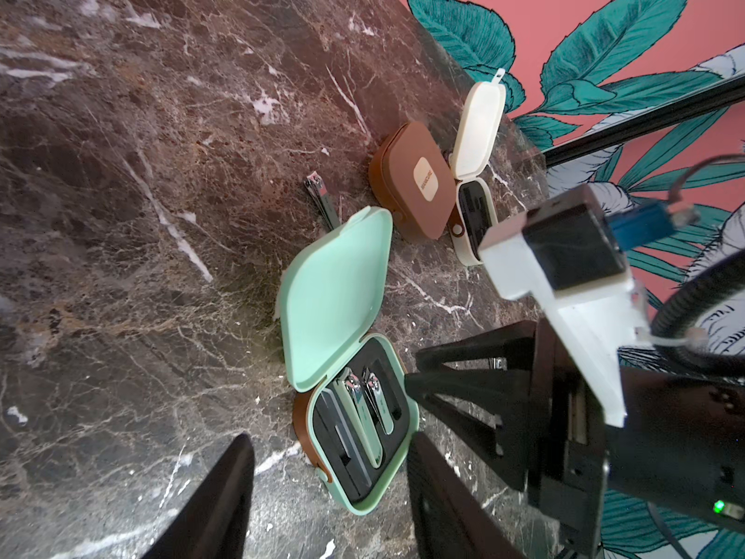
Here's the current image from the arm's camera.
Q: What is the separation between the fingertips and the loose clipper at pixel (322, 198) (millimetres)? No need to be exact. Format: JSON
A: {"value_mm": 208}
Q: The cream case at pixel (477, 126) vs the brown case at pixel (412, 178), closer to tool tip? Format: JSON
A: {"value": "brown case"}
